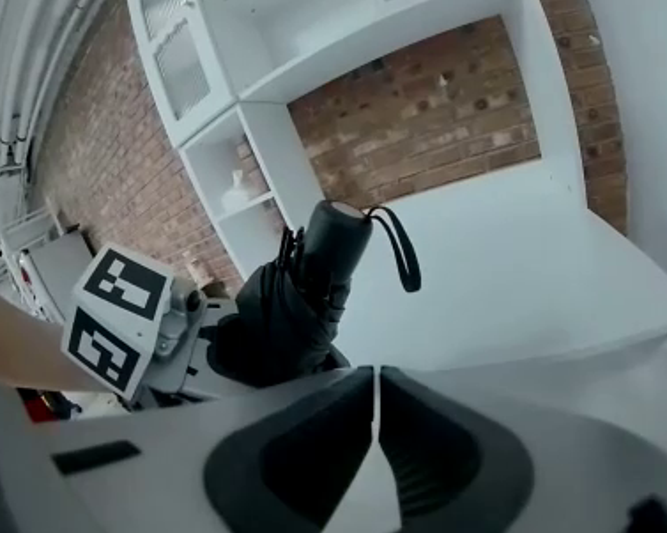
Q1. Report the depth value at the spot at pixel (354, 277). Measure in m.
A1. Its depth is about 0.655 metres.

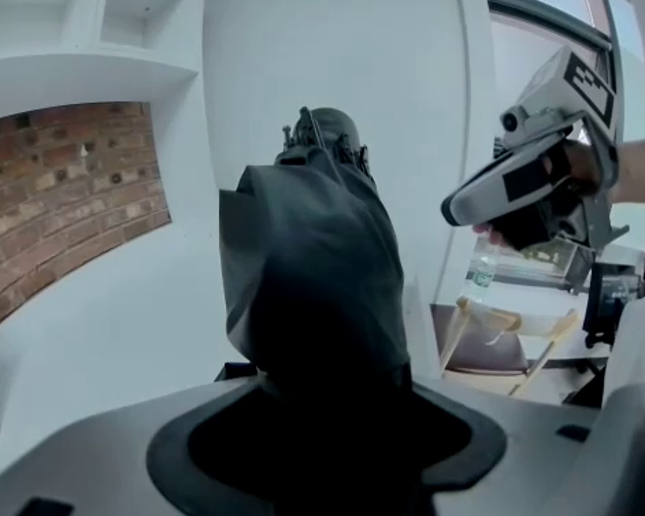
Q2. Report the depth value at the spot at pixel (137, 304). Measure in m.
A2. Its depth is about 0.344 metres.

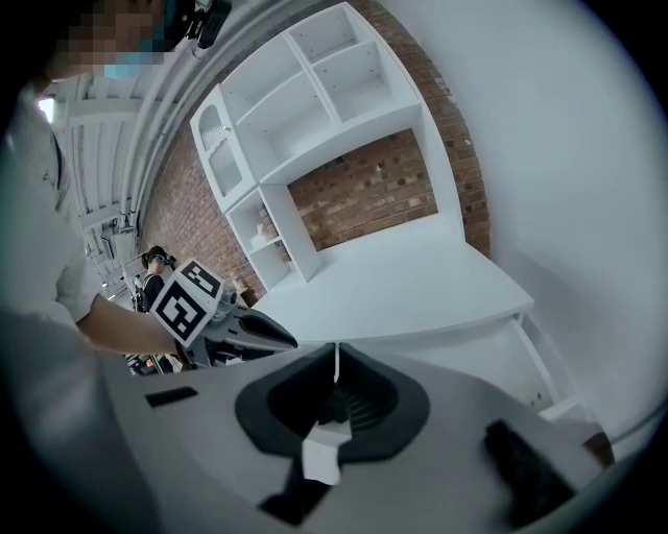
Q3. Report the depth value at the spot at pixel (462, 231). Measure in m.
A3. Its depth is about 0.473 metres.

